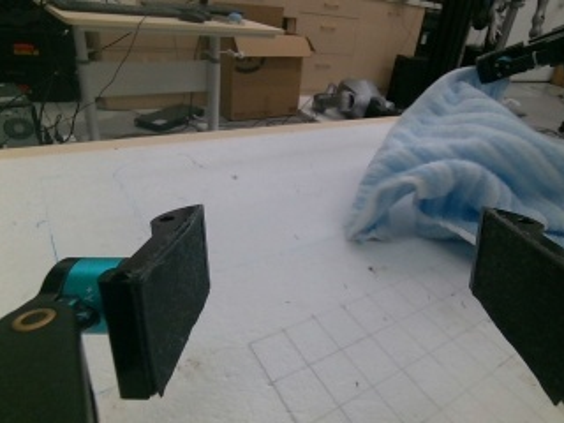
Operator: Could you check if the towel located at (494,177) is closer to the camera than 40 centimeters?
Robot: yes
Operator: Between the towel located at (494,177) and the surface at (482,194), how far is it (centimetres)?
Robot: 1.5
Operator: Which would the camera see as farther away: the surface at (272,330) or the surface at (92,180)?
Robot: surface at (92,180)
Operator: Out of the surface at (53,44) and the surface at (482,194), which is closer in?
Robot: surface at (482,194)
Operator: Tell me how far into the scene the surface at (36,41) sits, measured from the camera. Measure in centimetres.
Robot: 223.7
Operator: How far away from the viewer does the surface at (492,238) sit (centimetres)?
Robot: 9.1
Operator: Depth to the surface at (497,78), please. Measure in centimetres.
Robot: 31.6
